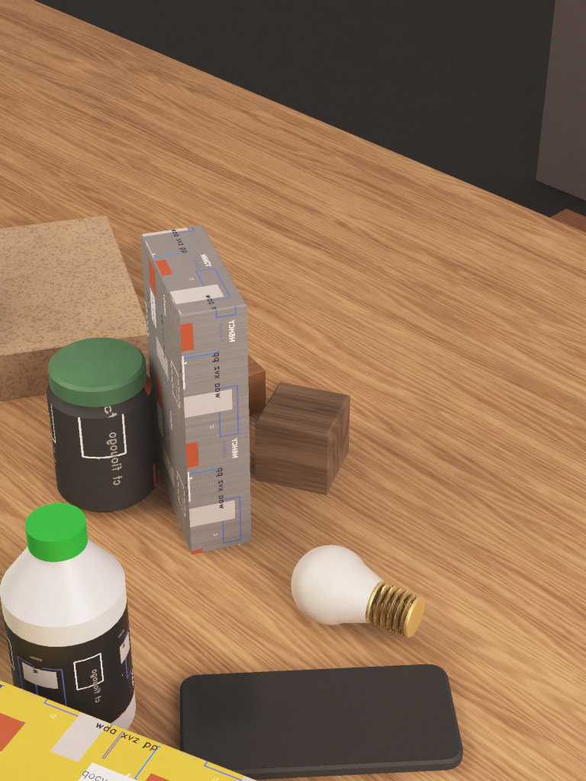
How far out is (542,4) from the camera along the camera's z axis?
12.214 feet

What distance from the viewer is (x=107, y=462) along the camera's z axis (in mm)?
900

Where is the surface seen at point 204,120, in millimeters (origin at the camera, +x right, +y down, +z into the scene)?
(-88, -269, 1434)

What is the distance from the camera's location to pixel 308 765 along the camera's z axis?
0.75 meters

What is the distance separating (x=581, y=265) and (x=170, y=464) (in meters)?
0.45

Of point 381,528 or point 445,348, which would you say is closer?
point 381,528

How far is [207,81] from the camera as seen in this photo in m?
1.51

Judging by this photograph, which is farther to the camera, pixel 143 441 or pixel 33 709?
pixel 143 441

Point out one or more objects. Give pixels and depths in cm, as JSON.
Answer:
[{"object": "jar", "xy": [101, 424], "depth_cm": 88.3}, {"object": "bottle", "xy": [69, 618], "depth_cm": 71.2}]

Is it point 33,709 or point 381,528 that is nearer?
point 33,709

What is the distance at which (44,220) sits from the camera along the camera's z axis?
1259 millimetres

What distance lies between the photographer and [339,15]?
3650mm

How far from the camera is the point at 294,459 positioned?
0.94 meters

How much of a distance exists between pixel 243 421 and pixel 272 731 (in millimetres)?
184

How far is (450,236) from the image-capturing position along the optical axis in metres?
1.24

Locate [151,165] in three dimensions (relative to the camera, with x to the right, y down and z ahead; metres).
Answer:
(-0.132, -0.210, 1.348)

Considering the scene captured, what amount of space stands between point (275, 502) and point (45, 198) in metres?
0.48

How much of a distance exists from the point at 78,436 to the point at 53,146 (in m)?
0.57
